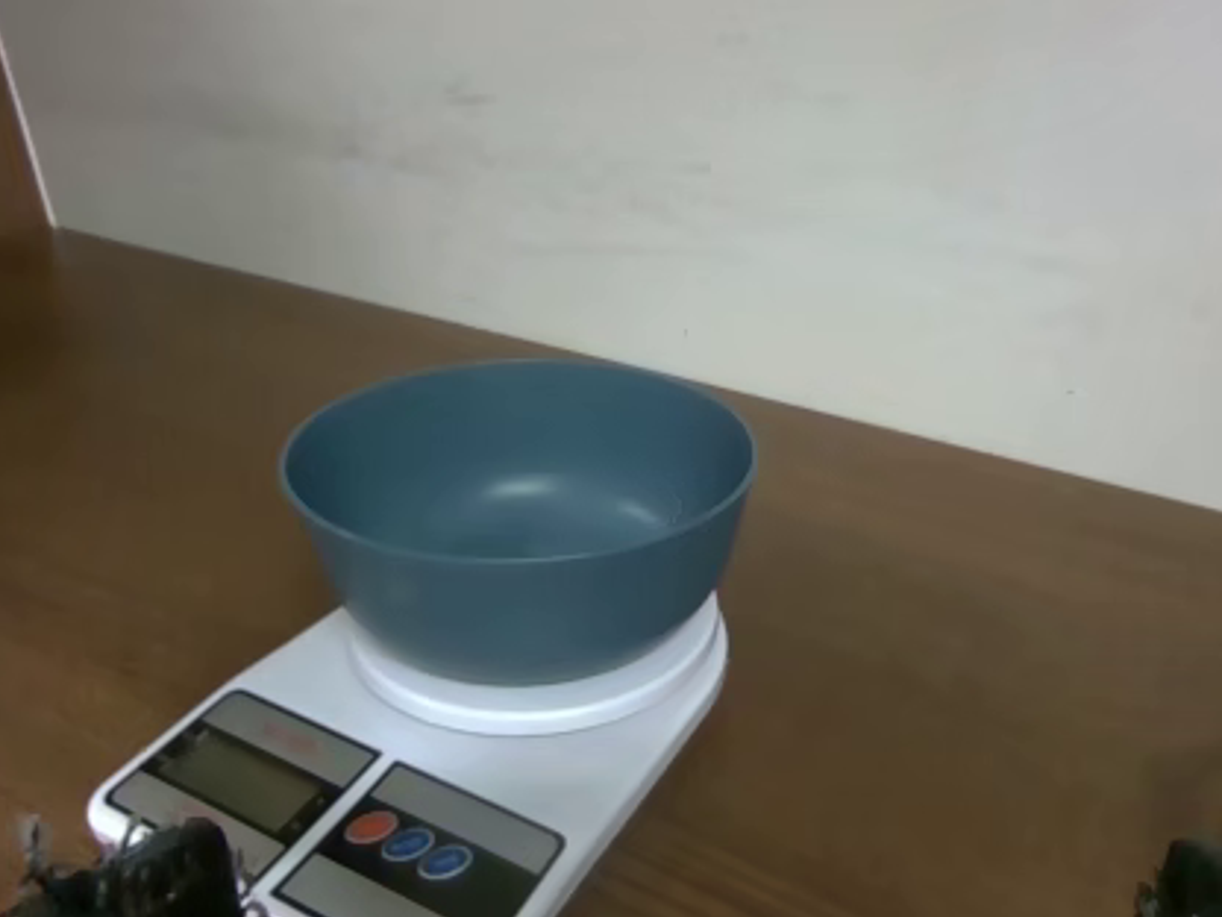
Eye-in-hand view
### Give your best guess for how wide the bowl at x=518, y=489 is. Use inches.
5.2 inches

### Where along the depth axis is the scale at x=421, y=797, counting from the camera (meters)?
0.304 meters

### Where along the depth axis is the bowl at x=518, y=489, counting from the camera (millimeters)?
424 millimeters

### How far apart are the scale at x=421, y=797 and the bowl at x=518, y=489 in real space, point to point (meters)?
0.158 meters

